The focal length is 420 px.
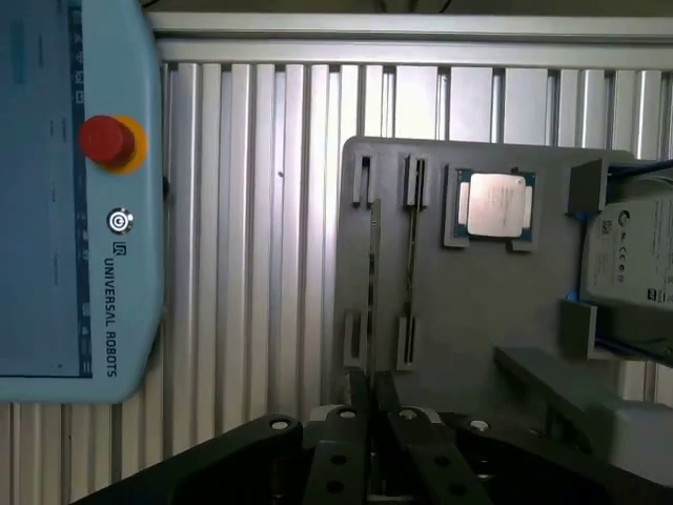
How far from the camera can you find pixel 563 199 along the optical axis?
290 mm

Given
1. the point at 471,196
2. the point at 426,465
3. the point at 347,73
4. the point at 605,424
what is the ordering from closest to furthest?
the point at 426,465 < the point at 605,424 < the point at 471,196 < the point at 347,73

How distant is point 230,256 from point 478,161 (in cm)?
19.2

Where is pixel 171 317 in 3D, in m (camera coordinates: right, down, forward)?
(-0.123, 0.045, 0.311)

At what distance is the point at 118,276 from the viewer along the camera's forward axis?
0.270 metres

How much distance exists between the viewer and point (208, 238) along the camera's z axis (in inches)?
12.17

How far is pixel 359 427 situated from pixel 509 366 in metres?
0.203

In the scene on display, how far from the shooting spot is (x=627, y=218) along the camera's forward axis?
24.2cm

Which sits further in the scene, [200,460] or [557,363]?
[557,363]

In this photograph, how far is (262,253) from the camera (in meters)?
0.309

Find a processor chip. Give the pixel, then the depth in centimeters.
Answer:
(494, 205), 27.9 centimeters

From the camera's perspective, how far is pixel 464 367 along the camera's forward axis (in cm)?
29.6

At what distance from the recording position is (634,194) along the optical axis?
0.238 meters

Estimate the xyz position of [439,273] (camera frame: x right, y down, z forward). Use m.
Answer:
(0.073, 0.011, 0.294)

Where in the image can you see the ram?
(373, 285)

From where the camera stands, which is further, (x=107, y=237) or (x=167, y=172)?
(x=167, y=172)

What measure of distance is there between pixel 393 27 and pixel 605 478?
0.997 ft

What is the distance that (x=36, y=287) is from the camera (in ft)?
0.913

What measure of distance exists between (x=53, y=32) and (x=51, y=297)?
0.175 m
